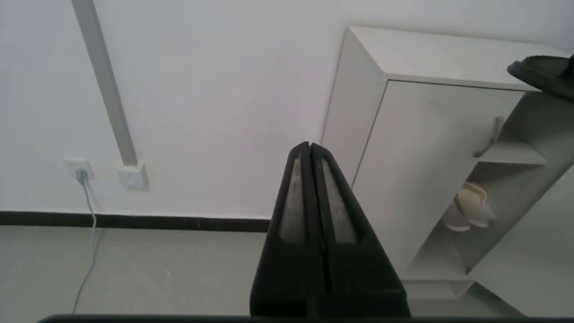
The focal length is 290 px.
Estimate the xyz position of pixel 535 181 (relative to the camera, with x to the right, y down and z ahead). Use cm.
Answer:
(58.9, 4.1, 69.5)

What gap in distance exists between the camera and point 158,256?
0.97m

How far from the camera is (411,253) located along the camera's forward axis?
2.495ft

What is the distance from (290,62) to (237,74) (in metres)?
0.13

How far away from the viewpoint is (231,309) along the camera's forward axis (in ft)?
2.80

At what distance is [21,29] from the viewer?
2.046 ft

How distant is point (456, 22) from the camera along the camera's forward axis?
0.66 meters

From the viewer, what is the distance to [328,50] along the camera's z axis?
674 millimetres

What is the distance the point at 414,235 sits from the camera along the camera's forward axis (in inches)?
27.77

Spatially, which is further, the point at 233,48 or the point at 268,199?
the point at 268,199

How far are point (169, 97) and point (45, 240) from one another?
0.70m

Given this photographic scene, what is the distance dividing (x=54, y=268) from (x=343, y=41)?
106.9cm

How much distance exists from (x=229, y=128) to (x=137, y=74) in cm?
24.9

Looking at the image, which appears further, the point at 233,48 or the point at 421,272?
the point at 421,272

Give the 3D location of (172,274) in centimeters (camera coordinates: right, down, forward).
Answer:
(-36.0, 34.7, 93.4)

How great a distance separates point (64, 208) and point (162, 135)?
1.612ft

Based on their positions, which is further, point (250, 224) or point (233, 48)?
point (250, 224)

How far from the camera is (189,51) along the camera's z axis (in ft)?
2.17

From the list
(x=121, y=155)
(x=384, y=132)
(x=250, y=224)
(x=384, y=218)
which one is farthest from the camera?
(x=250, y=224)

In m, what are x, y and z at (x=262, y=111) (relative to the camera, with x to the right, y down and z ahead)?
(-0.062, -0.136, 0.764)

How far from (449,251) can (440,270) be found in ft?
0.27

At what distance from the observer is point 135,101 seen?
0.73 m

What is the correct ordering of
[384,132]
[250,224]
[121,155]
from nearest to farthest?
1. [384,132]
2. [121,155]
3. [250,224]
